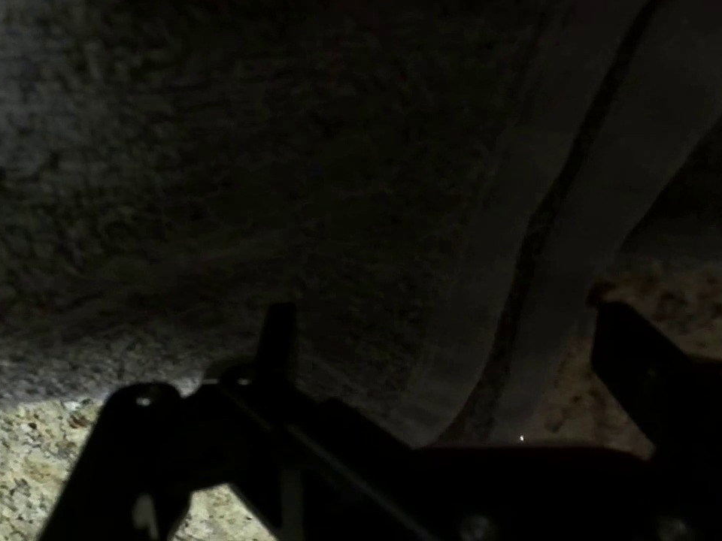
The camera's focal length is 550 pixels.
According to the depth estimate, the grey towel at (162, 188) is 0.112 m from the camera.
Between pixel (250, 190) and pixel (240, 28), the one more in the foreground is pixel (240, 28).
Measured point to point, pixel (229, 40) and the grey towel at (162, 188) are 0.033 m apart.
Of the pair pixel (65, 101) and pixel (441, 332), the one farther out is pixel (441, 332).
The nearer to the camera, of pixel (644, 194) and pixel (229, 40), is pixel (229, 40).
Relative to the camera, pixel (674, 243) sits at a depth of 0.157 m.
